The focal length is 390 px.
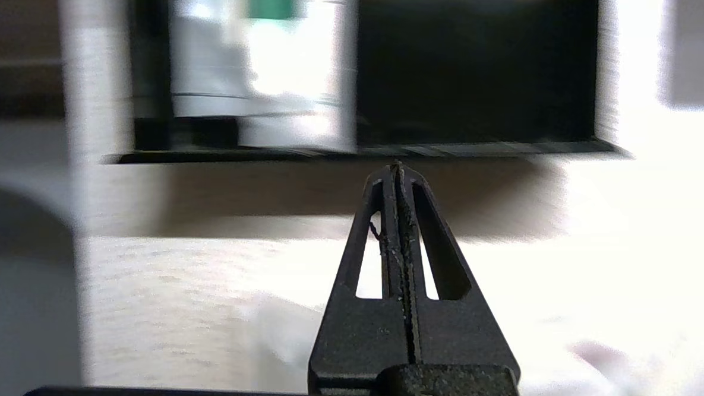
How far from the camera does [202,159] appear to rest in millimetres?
207

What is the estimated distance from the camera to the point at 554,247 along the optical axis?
0.688 feet

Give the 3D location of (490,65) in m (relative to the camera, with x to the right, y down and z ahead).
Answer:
(0.076, -0.073, 0.210)

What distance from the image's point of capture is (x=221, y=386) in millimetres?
241

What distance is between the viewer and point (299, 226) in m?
0.23

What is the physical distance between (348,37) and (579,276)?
0.18 metres

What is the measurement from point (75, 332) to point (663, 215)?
0.37m

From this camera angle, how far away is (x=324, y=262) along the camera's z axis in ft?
0.75

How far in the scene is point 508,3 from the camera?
0.20 m

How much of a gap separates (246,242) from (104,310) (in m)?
0.10

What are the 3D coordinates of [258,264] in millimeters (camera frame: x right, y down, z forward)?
(-56, 39, 233)

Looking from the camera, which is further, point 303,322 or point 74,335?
point 74,335

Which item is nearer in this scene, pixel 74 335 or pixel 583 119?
pixel 583 119

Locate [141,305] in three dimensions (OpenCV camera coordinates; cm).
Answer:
(-13.1, 6.7, 24.4)

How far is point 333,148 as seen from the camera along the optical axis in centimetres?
21.4

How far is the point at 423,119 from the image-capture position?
0.22 m

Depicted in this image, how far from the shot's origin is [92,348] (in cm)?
25.0

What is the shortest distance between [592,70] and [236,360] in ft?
0.87

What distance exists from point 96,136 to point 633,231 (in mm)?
312
